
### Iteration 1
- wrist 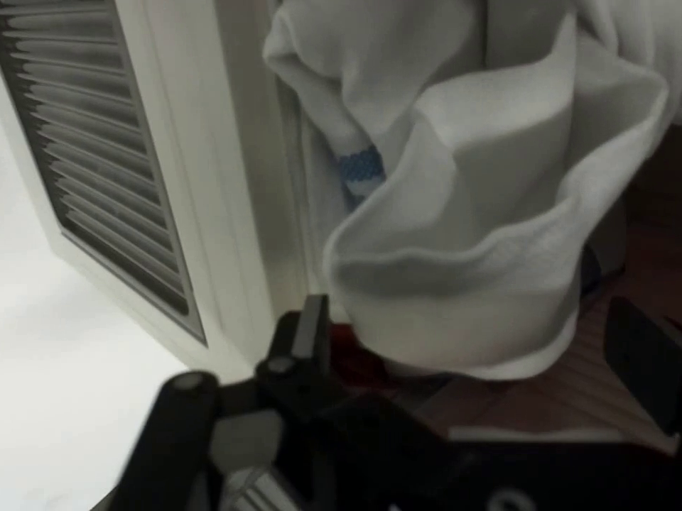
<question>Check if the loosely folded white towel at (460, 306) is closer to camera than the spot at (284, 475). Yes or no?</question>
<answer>no</answer>

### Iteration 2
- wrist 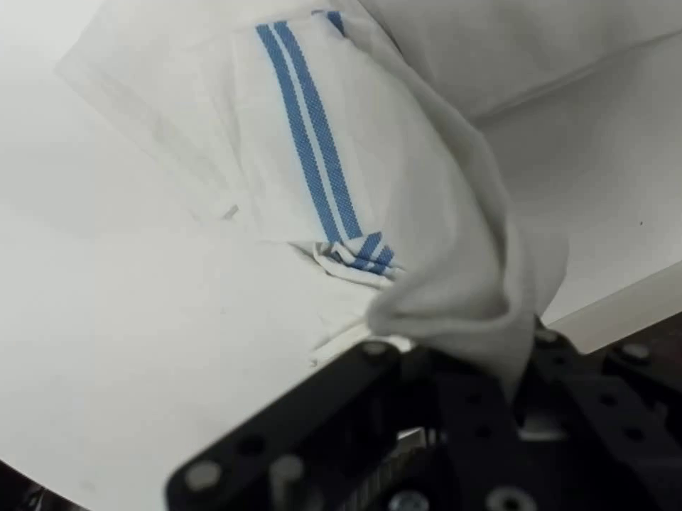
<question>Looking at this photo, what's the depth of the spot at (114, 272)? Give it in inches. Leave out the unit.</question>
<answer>17.5</answer>
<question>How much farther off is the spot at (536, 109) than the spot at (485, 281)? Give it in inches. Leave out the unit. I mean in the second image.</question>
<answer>8.7</answer>
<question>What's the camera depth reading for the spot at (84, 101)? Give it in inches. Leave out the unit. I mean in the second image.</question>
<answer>14.7</answer>
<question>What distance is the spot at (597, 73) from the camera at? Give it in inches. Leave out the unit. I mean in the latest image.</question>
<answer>13.1</answer>
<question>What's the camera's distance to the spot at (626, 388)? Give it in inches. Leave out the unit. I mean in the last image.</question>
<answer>3.9</answer>
